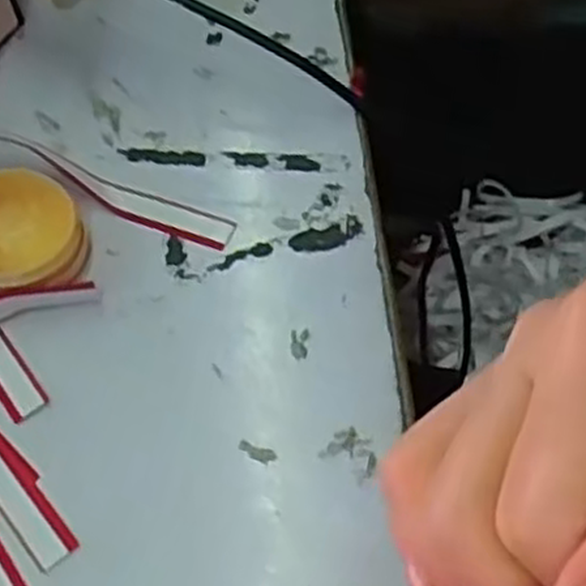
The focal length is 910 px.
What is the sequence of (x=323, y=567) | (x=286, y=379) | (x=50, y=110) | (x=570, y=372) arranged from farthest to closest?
(x=50, y=110) → (x=286, y=379) → (x=323, y=567) → (x=570, y=372)

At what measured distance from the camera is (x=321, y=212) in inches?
15.55

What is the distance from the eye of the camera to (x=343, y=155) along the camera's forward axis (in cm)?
40.9

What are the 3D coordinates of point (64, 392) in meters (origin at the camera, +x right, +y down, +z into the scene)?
(-0.090, 0.039, 0.363)

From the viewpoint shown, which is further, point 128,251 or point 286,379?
point 128,251

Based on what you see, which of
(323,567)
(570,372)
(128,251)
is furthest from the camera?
(128,251)

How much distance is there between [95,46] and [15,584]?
0.874ft

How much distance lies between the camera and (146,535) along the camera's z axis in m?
0.33

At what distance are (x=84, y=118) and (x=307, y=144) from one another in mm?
110

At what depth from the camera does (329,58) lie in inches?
17.28

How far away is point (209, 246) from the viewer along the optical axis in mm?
393

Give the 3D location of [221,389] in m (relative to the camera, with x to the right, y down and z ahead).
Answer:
(-0.028, 0.038, 0.356)

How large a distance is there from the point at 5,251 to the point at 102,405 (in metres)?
0.08

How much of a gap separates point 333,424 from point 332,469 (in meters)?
0.02

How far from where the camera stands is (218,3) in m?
0.47

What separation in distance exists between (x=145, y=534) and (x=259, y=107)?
20.3 cm

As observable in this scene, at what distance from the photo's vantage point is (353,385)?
13.84 inches

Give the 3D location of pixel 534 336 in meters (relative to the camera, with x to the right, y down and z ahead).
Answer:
(0.042, 0.008, 0.157)

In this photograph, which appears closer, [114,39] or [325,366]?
[325,366]

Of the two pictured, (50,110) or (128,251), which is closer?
(128,251)

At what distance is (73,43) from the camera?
0.47 meters

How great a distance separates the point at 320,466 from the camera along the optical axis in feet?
1.10

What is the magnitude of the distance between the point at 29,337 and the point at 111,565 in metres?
0.10
